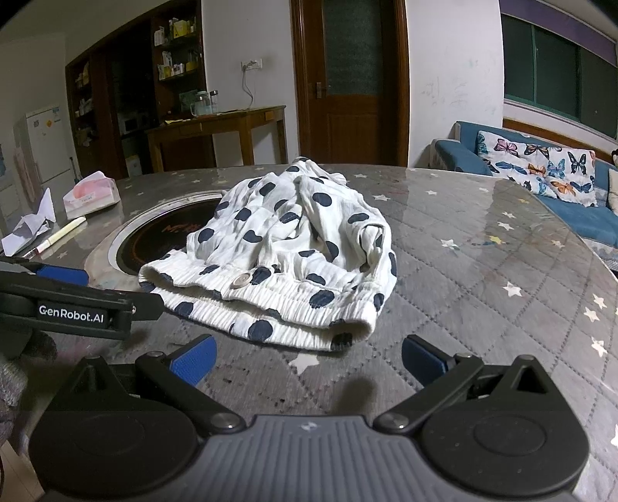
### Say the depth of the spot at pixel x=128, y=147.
Approximately 308.1 cm.

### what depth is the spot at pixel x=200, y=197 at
Approximately 49.4 cm.

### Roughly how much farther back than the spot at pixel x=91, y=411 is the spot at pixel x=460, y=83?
Approximately 154.2 cm.

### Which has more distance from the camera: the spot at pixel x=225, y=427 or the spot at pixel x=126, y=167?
The spot at pixel x=126, y=167.

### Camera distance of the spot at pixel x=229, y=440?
Approximately 4.8 cm.

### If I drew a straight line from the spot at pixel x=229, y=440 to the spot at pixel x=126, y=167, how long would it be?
Approximately 412.9 cm.

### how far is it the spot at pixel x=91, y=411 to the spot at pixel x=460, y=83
Approximately 238.3 cm.

